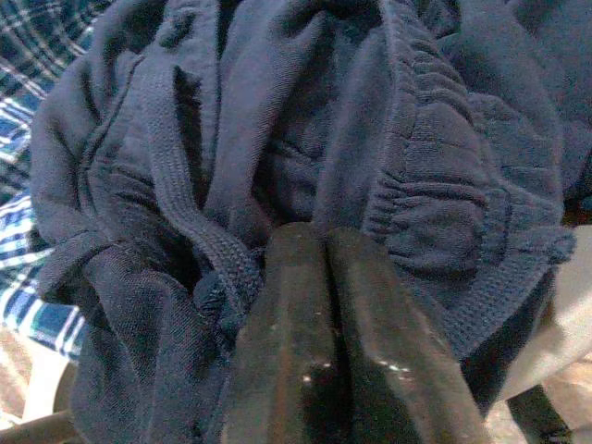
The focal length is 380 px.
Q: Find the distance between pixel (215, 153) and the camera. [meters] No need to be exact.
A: 0.11 meters, roughly.
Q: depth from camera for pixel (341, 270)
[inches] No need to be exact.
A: Looks like 3 inches.
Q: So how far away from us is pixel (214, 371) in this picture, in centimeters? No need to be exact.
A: It's roughly 8 centimeters from the lens.
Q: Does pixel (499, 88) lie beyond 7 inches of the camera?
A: no
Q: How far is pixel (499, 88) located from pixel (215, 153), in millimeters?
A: Somewhere around 93 millimeters.
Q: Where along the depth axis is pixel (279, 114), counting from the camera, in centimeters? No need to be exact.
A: It's about 12 centimeters away.
